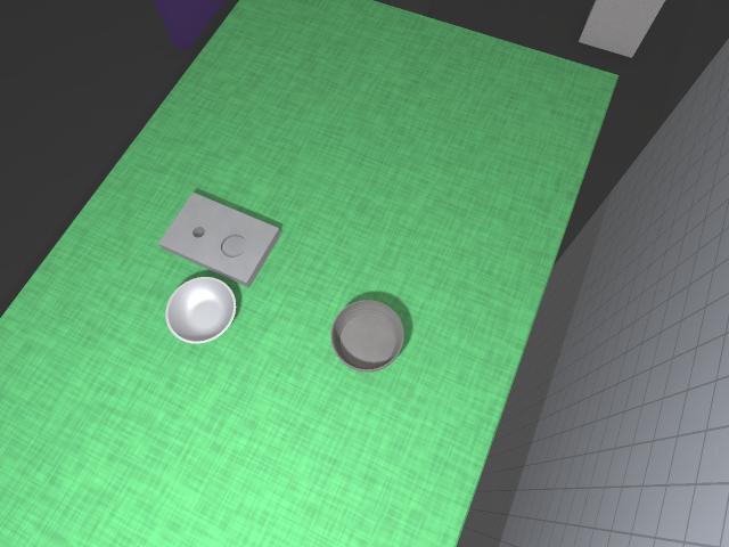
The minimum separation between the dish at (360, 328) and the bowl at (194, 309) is 11.9 centimetres.
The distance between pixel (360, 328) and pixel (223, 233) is 21.9 centimetres.
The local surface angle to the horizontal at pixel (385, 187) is 0°.
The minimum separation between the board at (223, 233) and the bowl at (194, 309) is 1.5 centimetres.
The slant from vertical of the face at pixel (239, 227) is 90°.
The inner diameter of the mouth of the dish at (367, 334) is 8.2 centimetres.
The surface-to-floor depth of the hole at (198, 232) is 1.6 centimetres.
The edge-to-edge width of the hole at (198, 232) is 1.6 centimetres.
